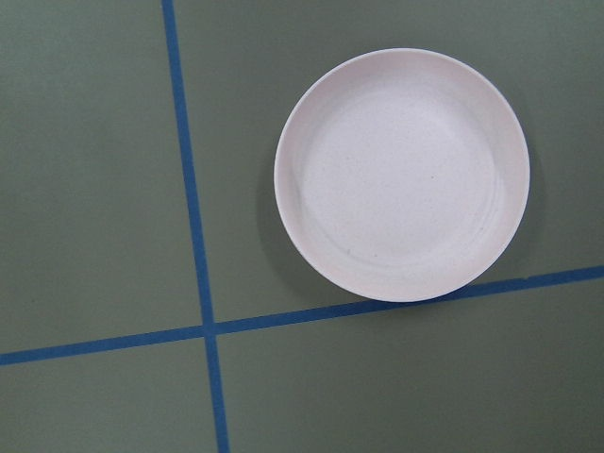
Could you estimate how far point (60, 34) is from the camera?
A. 149.1 centimeters
B. 21.2 centimeters
C. 77.8 centimeters
D. 40.6 centimeters
Answer: D.
At what distance from the camera does point (1, 249) appear?
A. 151.5 centimeters
B. 295.9 centimeters
C. 39.7 centimeters
D. 77.5 centimeters
Answer: C.
Say the depth of point (35, 406).
A. 38.8 centimeters
B. 71.0 centimeters
Answer: A.
what is distance of point (203, 404) to the camera
A. 38.1 centimeters
B. 65.0 centimeters
C. 13.1 centimeters
D. 22.3 centimeters
Answer: A.
What's the camera depth reading for point (554, 249)?
A. 11.0 centimeters
B. 16.4 centimeters
C. 24.7 centimeters
D. 37.0 centimeters
Answer: D.
